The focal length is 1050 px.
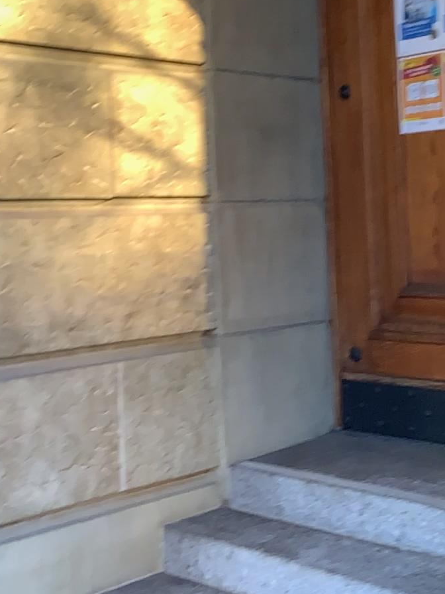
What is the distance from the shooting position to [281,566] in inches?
136

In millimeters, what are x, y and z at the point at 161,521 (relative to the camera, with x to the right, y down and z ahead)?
(-214, 797, 3880)

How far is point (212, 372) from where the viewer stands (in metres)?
4.02

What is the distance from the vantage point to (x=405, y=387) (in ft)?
13.8

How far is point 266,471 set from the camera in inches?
156

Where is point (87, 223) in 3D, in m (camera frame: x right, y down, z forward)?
(-0.46, -0.25, 3.62)

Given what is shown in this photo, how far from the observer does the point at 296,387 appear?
4331mm

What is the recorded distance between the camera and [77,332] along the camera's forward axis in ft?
11.9

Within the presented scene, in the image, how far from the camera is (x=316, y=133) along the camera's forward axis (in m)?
4.38

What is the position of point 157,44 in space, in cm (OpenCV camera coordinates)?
(-24, -93, 382)

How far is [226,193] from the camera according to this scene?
4.03 metres

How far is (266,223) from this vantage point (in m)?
4.18
